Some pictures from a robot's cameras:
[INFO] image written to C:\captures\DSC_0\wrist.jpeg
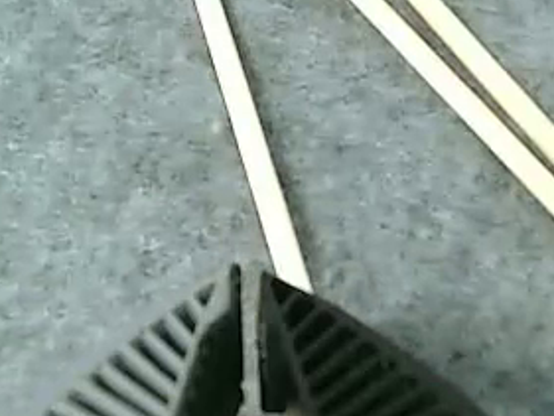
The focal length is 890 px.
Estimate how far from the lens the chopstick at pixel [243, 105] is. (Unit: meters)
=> approx. 0.190 m
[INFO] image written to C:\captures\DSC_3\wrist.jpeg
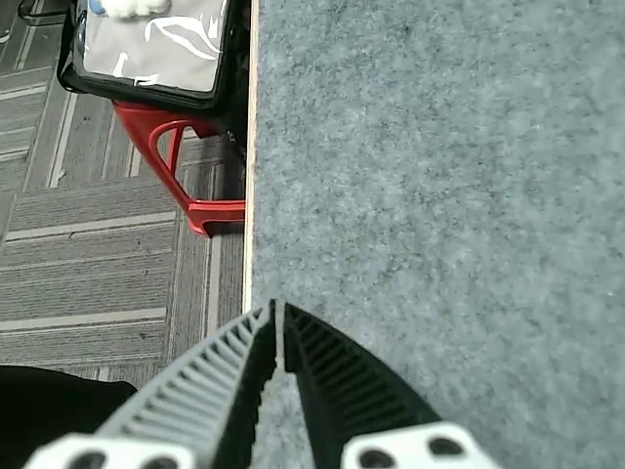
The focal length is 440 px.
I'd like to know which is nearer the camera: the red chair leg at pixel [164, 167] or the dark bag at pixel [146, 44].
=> the dark bag
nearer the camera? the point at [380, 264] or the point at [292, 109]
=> the point at [380, 264]
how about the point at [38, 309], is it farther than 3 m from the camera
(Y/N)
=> N
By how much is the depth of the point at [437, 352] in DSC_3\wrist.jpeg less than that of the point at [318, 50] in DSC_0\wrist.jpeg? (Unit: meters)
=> 0.040 m
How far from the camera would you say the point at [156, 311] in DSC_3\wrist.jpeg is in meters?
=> approx. 1.237 m
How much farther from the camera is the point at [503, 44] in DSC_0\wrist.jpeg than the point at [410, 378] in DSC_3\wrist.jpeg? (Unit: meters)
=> 0.037 m
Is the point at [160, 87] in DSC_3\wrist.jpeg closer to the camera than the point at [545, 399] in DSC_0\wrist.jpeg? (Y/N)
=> N
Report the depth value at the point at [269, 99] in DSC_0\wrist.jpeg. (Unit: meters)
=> approx. 0.193 m
